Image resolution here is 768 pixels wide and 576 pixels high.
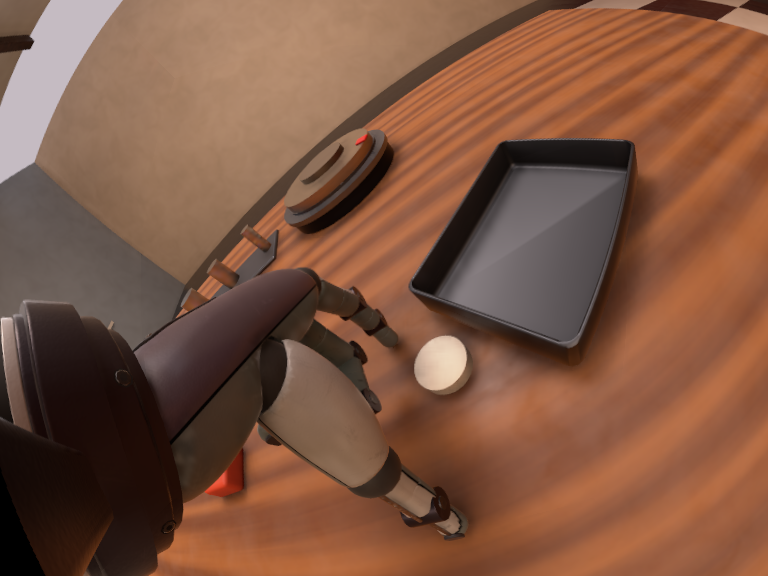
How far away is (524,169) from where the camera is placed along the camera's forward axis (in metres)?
0.239

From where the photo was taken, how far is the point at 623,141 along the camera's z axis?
0.153m

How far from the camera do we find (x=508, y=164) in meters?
0.248

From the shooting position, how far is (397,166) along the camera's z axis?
0.396 m

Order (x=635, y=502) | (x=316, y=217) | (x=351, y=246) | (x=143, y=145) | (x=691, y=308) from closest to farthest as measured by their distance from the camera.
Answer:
(x=635, y=502), (x=691, y=308), (x=351, y=246), (x=316, y=217), (x=143, y=145)

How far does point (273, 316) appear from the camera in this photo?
89mm

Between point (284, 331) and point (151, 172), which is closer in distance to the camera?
point (284, 331)

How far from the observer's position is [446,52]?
3.707 m

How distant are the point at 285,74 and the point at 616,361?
5076mm

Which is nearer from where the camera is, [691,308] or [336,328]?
[691,308]

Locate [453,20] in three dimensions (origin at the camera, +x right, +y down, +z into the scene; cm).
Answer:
(111.9, -430.7, 359.3)

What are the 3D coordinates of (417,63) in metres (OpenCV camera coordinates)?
(0.533, -3.569, 4.014)

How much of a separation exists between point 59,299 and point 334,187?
5229 mm

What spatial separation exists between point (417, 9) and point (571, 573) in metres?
5.563

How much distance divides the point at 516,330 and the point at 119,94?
598.6cm

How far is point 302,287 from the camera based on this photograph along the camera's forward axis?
0.366ft

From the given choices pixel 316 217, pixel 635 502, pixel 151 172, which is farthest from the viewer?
pixel 151 172

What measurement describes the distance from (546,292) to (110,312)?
557.0cm

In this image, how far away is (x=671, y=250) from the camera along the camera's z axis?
0.127 meters

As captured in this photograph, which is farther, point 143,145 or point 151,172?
point 151,172

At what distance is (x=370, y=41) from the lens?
11.991 feet

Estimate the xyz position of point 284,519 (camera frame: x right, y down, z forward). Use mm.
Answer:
(-79, 183, 189)

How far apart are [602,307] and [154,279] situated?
21.130ft
